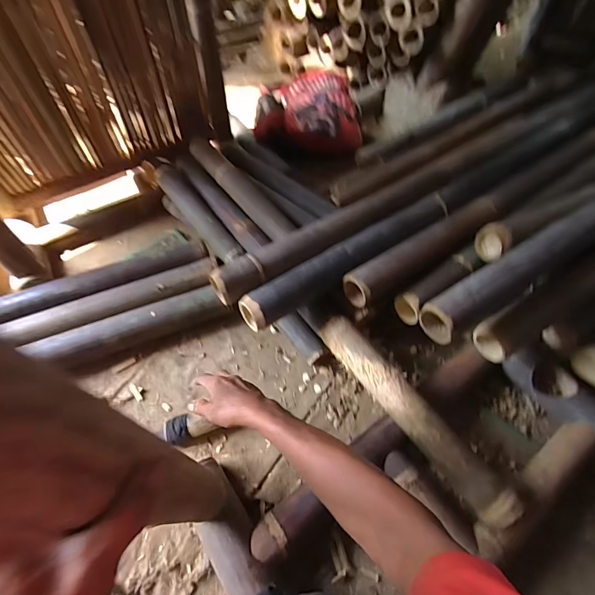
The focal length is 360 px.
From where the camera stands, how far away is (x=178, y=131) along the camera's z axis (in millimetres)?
1042

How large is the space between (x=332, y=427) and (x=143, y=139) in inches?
36.08

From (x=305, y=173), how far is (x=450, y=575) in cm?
104.3

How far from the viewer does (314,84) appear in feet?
3.948

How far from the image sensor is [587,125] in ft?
3.305

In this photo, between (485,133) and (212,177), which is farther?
(485,133)

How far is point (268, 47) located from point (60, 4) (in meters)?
0.997

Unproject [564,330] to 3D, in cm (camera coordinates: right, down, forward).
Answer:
(51.9, 6.3, 70.5)

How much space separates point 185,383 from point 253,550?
0.345 meters

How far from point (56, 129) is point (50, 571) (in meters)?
1.012

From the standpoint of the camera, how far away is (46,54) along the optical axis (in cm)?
79.2

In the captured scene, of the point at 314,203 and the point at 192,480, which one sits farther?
the point at 314,203

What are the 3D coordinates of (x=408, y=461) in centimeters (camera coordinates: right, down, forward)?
(19.3, 28.5, 63.0)

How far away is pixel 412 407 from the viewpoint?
1.990ft

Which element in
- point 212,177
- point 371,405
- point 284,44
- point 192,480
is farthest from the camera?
point 284,44

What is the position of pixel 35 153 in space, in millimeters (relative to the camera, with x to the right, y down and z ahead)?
(-660, -365, 916)

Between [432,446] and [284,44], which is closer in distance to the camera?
[432,446]

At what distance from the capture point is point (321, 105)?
114.2 centimetres

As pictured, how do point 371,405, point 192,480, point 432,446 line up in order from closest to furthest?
1. point 192,480
2. point 432,446
3. point 371,405

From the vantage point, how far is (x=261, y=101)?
46.05 inches

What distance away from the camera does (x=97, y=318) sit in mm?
796

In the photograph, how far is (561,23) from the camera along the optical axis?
56.82 inches

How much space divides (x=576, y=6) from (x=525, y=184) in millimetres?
1129
